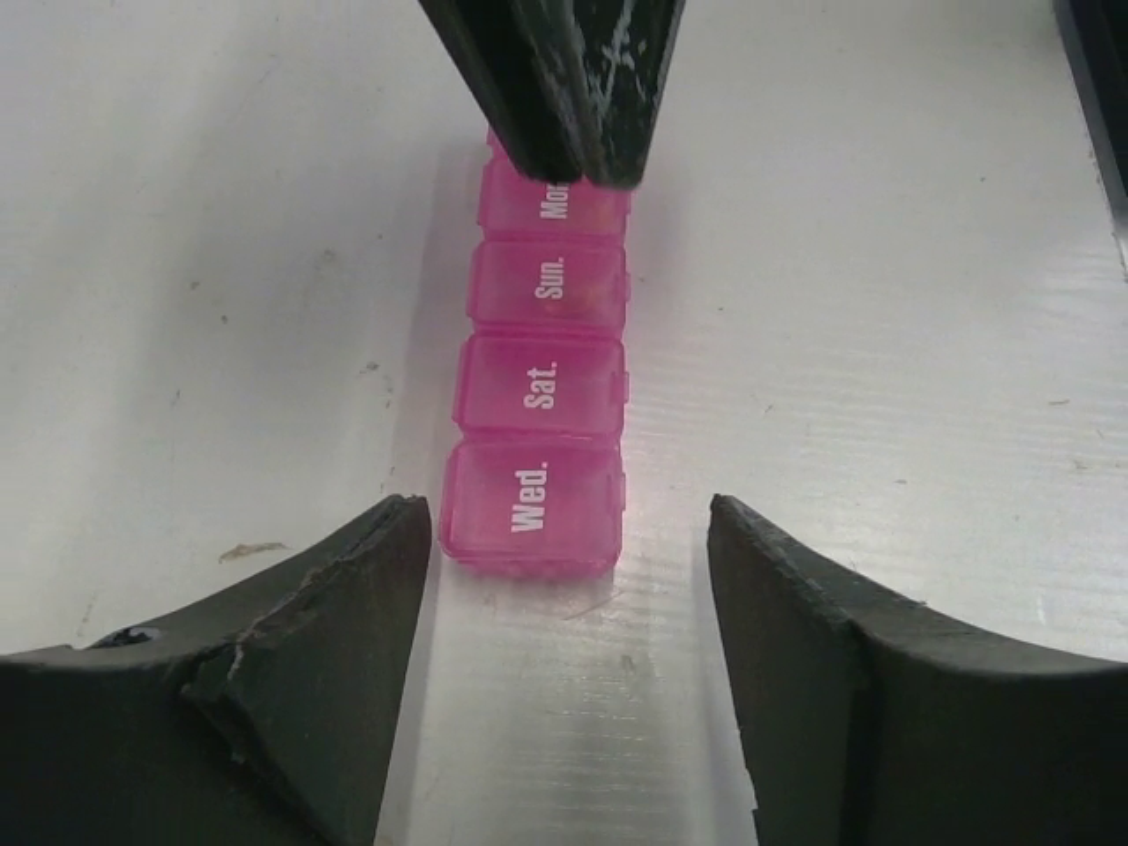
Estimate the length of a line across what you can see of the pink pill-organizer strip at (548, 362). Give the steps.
Real size ~ 4.0 cm
Opposite edges: (462, 352), (626, 372)
Size in pixels = sqrt((626 - 462)**2 + (372 - 352)**2) = 165 px
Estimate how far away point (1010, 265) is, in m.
0.200
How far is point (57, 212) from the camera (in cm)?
21.5
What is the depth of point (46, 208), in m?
0.215
